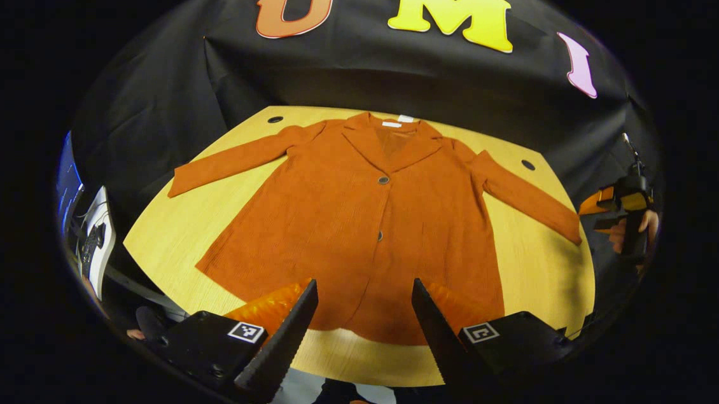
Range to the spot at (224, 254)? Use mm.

~258 millimetres

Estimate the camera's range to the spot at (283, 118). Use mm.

~607 millimetres

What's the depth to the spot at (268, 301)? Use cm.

~10.3 centimetres

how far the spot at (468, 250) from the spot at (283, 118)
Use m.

~0.678 metres

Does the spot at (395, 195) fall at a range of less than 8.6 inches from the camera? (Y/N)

N

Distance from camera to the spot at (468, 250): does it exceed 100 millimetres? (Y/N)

Y

